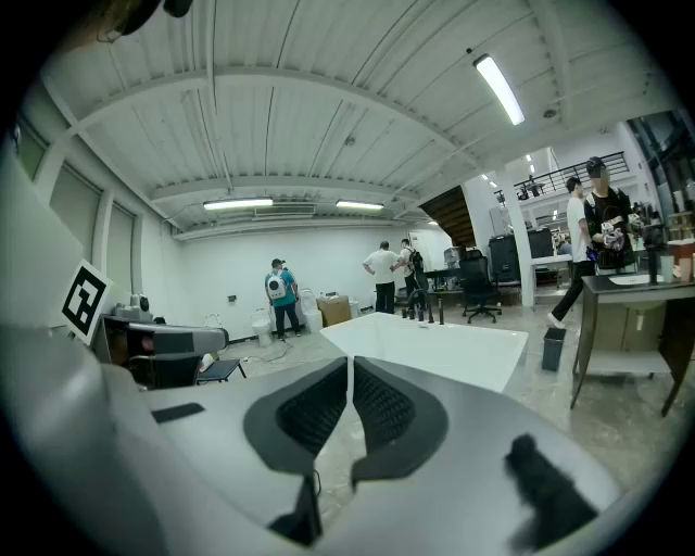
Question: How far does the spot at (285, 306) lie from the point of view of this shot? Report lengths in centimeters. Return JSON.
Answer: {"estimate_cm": 325.0}

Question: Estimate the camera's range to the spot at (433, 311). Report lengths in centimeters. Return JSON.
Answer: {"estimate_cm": 340.2}

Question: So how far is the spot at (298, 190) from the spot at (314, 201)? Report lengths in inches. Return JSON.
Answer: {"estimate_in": 18.8}

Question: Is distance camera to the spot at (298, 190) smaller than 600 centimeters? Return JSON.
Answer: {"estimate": true}

